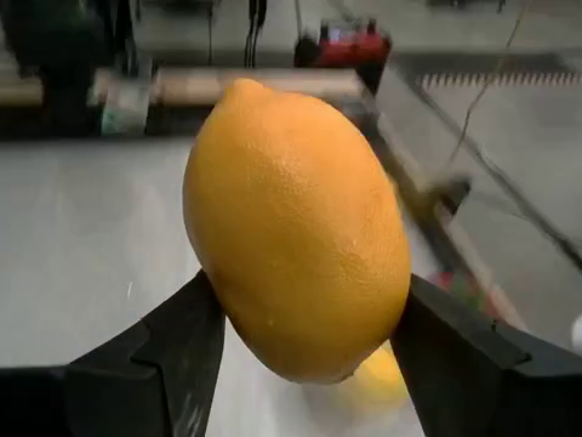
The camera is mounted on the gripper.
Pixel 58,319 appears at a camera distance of 28.7 centimetres.
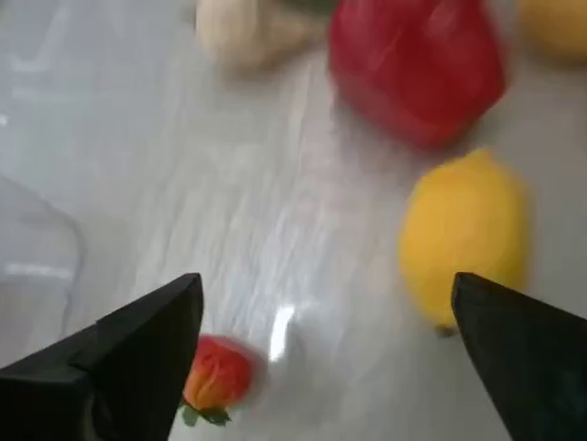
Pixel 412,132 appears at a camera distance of 17.3 centimetres.
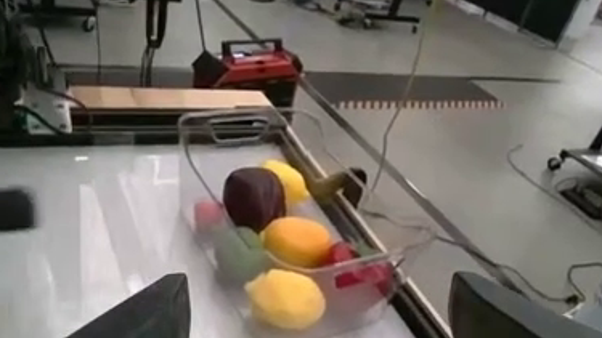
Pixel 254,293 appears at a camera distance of 46.5 centimetres.
